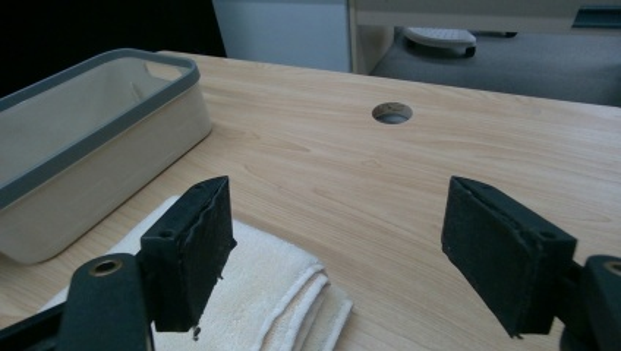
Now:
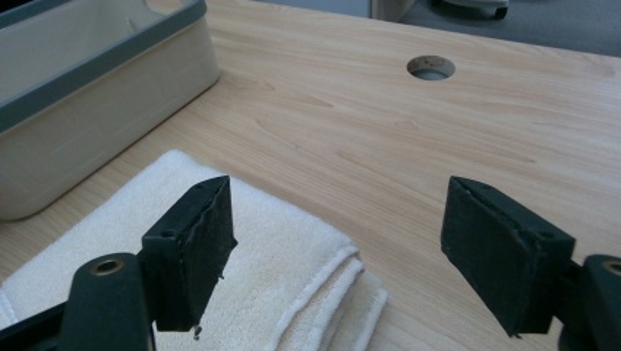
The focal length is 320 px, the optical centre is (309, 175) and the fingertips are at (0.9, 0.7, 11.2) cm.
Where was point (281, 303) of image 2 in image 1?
[264, 312]
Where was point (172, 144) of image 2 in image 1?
[172, 190]
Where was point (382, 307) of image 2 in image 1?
[348, 315]
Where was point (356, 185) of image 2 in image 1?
[329, 216]
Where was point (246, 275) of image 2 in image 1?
[236, 292]
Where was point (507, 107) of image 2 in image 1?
[454, 144]
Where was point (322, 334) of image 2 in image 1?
[296, 333]
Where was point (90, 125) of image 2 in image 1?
[103, 177]
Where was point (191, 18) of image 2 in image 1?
[188, 84]
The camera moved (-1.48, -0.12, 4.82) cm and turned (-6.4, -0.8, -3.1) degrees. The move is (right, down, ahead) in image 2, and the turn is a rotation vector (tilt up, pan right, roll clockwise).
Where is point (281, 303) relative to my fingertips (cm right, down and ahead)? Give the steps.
In image 1: (264, 312)
Lens distortion: small
Without the rotation = (264, 312) rotated by (6.4, 0.8, 3.1) degrees = (264, 269)
Disparity in y = 269 - 303 = -34 px
Pixels from centre = 269 - 175 = 94 px
Depth = (focal length · move down - pixels from centre · move ahead) / disparity = (320 · (-0.12) - 94 · 4.82) / (-34) = (-38.4 - 453.08) / (-34) = -491.48 / (-34) = 14.5 cm
Right of the camera = (x - centre x) · depth / focal length = (281 - 309) · 14.5 / 320 = -1.3 cm
Down from the camera = (y - centre y) · depth / focal length = (303 - 175) · 14.5 / 320 = 5.8 cm
Offset = (right, down, depth) - fingertips = (-1.3, 5.8, 14.5) - (0.9, 0.7, 11.2) = (-2.2, 5.1, 3.3) cm
Would the fingertips close on that exact spot? no
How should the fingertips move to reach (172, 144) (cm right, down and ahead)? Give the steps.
In image 1: (172, 190)
Lens distortion: small
Without the rotation = (172, 190) rotated by (6.4, 0.8, 3.1) degrees = (177, 147)
Disparity in x = 177 - 172 = 5 px, too small to triangulate
Depth ≈ 30.0 cm
Right of the camera ≈ -13.0 cm
Down from the camera ≈ -2.9 cm
Offset = (right, down, depth) - fingertips = (-13.0, -2.9, 30.0) - (0.9, 0.7, 11.2) = (-13.9, -3.6, 18.8) cm
Would the fingertips close on that exact spot? no
